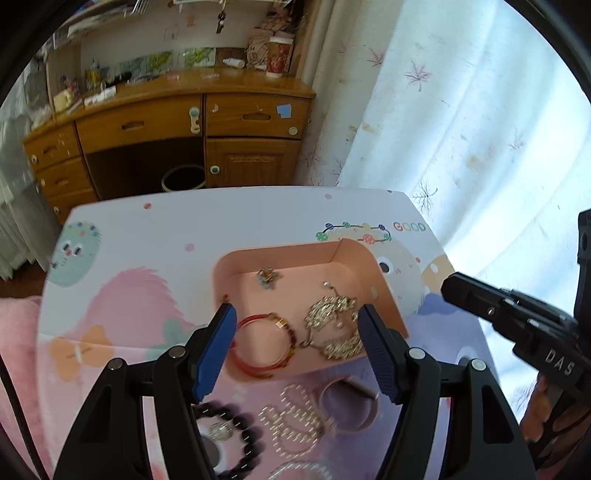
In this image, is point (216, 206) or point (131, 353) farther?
point (216, 206)

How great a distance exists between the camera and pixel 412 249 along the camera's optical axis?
0.34 meters

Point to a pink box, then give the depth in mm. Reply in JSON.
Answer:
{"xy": [355, 255], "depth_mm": 266}

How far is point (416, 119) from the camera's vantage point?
1.160 ft

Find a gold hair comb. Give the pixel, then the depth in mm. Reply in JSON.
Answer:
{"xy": [332, 325], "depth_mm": 238}

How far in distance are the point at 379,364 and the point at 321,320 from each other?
15.9 cm

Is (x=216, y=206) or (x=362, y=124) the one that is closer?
(x=216, y=206)

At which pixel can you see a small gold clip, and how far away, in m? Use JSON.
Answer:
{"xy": [268, 276], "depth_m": 0.247}

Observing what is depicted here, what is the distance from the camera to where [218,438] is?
14.6 cm

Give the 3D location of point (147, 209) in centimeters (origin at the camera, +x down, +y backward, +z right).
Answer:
(-6.1, -28.4, -21.9)

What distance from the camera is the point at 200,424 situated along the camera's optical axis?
151mm

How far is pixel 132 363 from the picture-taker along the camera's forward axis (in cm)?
16.7

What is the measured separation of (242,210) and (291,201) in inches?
3.13

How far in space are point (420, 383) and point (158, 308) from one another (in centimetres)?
24.4

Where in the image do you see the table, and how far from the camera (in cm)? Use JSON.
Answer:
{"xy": [229, 218], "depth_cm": 30.4}

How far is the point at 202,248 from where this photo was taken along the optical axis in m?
0.27

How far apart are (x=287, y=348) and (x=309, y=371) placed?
0.03 metres

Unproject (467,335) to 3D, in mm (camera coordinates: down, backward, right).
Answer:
(132, -258, 268)

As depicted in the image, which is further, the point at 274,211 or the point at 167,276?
the point at 274,211

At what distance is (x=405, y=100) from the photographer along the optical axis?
0.33 meters

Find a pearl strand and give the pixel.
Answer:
(296, 421)

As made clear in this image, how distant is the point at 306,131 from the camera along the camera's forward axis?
72.7 cm

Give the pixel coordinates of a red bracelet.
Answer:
(262,347)
